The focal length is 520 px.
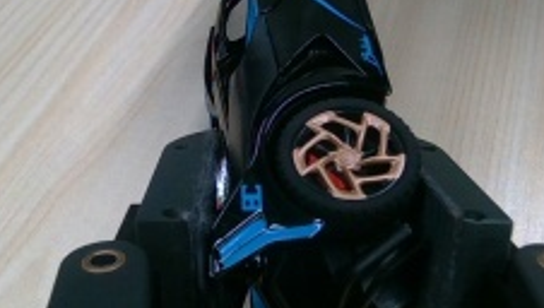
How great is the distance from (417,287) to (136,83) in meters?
0.130

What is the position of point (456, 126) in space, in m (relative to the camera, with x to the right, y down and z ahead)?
(0.057, -0.009, 0.163)

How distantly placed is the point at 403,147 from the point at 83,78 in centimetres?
13.7

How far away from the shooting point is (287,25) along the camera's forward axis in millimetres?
96

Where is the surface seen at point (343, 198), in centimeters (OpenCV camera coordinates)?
(1.0, 0.7, 7.8)

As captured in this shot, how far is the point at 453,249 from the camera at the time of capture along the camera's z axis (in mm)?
73

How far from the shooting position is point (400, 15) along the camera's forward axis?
0.193 metres

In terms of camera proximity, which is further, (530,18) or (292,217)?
(530,18)

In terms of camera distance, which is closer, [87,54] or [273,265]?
[273,265]

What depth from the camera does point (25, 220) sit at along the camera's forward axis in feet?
0.502

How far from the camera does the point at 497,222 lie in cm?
7.1

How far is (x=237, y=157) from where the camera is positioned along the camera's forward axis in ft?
0.308

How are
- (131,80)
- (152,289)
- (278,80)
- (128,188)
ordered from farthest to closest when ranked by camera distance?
(131,80), (128,188), (278,80), (152,289)

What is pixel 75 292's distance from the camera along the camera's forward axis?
6.2cm

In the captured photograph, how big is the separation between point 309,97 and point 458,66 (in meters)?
0.107

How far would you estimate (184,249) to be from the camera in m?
0.072

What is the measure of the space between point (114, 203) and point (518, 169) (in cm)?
11.9

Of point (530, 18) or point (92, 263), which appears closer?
point (92, 263)

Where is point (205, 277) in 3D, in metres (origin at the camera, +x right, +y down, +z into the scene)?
(-0.010, 0.019, 0.079)

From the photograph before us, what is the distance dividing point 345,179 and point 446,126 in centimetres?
9.5

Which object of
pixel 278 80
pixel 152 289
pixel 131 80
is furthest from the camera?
pixel 131 80

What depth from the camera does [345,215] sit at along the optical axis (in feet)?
0.255

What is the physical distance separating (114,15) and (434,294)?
169 millimetres
